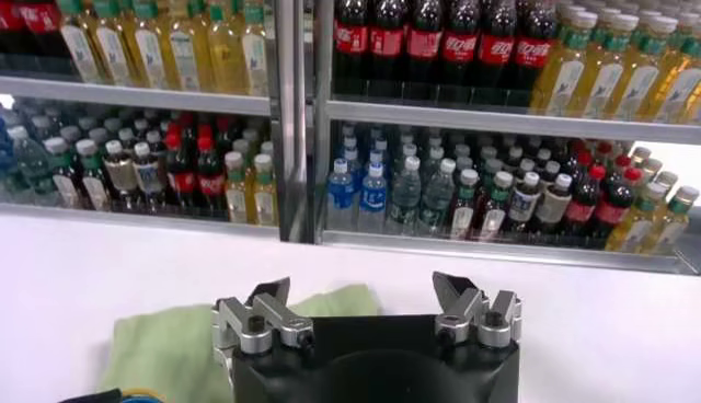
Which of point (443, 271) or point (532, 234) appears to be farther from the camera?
point (532, 234)

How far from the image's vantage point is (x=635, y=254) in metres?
0.90

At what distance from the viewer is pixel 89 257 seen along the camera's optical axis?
268 mm

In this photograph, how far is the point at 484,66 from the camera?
2.325ft

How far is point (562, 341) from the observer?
9.27 inches

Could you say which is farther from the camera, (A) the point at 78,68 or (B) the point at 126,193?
(B) the point at 126,193

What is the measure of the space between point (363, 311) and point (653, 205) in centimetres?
90.7

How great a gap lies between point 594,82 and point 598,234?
379 millimetres

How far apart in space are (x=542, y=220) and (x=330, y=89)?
0.58 meters

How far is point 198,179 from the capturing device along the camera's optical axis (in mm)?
869

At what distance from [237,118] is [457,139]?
1.940ft

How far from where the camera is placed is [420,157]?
0.91m

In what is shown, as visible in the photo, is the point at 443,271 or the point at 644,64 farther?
the point at 644,64

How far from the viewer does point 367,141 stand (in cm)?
97.1

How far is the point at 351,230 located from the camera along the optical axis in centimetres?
92.8

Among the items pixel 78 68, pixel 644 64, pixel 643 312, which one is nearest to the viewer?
pixel 643 312

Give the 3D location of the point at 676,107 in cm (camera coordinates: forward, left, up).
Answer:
(72.8, -65.0, 19.8)

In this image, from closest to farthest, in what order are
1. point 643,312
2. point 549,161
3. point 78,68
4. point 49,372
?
1. point 49,372
2. point 643,312
3. point 78,68
4. point 549,161

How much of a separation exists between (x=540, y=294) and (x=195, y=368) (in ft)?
0.78

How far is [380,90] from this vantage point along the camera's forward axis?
2.477 ft

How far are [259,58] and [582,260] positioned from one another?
2.851ft

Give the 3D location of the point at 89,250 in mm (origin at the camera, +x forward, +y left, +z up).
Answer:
(274, 202, -34)

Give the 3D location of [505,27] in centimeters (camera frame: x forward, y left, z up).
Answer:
(66.9, -28.0, 33.0)
